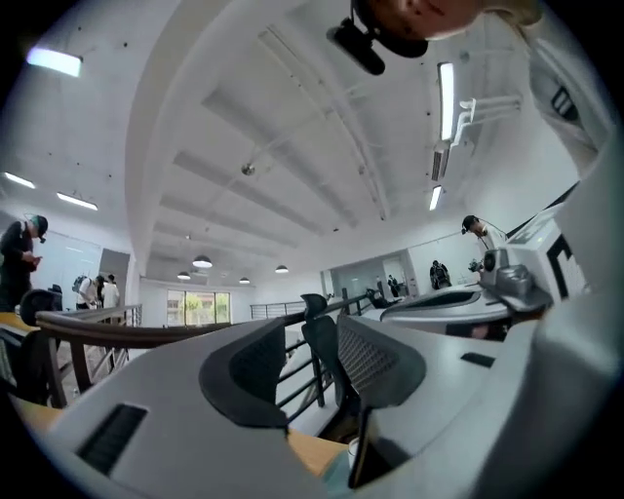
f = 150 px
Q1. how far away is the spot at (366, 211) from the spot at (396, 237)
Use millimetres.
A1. 1416 millimetres

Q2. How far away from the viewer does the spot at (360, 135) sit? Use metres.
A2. 2.093 metres

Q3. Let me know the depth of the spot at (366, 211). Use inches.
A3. 199.5 inches

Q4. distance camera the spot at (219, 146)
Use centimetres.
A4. 214.3 centimetres

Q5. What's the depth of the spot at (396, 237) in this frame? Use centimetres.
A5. 481.3 centimetres

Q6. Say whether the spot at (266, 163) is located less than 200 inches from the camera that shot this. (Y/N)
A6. Y

